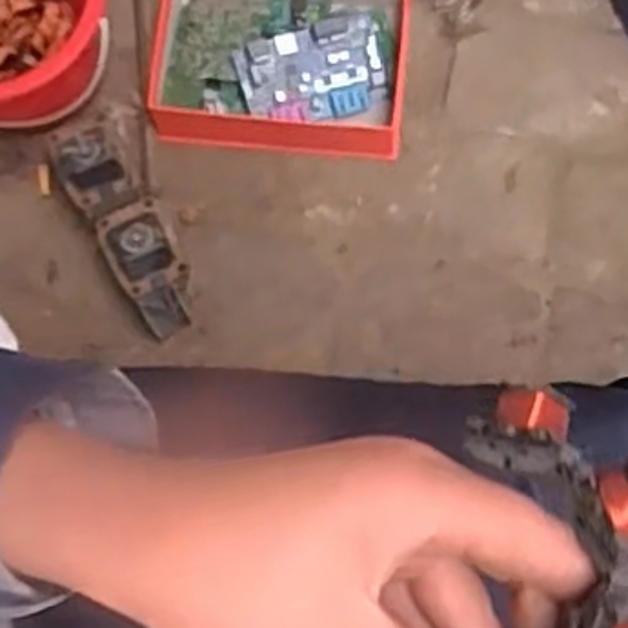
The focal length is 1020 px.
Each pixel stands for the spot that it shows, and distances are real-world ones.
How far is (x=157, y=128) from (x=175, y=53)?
7.4 cm

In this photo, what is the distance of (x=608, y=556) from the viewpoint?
10.09 inches

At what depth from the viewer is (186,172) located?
91.3 centimetres

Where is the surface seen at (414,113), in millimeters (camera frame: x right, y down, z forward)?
(89, -173, 900)

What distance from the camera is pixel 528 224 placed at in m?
0.850

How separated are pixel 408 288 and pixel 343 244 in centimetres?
7.1

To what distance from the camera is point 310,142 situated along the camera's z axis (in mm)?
880

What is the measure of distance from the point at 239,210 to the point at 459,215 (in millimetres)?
189

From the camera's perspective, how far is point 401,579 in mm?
290

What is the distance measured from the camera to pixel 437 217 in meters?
0.856

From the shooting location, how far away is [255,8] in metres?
0.943

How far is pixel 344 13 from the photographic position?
916 millimetres

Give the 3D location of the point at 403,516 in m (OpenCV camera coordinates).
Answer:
(0.022, 0.050, 0.249)

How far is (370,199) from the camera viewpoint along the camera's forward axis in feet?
2.871

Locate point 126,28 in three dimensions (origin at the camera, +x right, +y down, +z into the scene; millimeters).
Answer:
(-168, -258, 972)

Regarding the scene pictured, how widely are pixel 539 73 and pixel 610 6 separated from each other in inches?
3.44

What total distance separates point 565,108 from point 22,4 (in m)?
0.472
